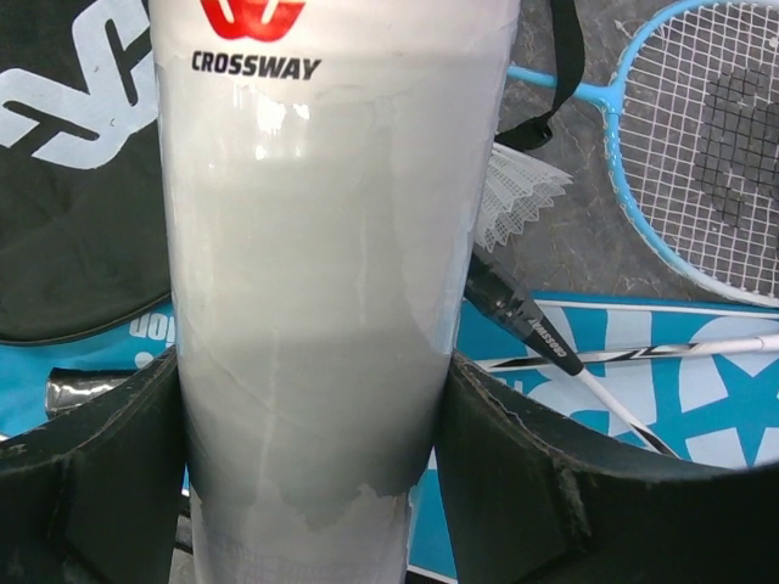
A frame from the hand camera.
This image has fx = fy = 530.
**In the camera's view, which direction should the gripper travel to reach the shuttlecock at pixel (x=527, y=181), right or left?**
Right.

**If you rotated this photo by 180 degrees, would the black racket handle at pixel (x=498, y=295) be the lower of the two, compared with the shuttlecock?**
No.

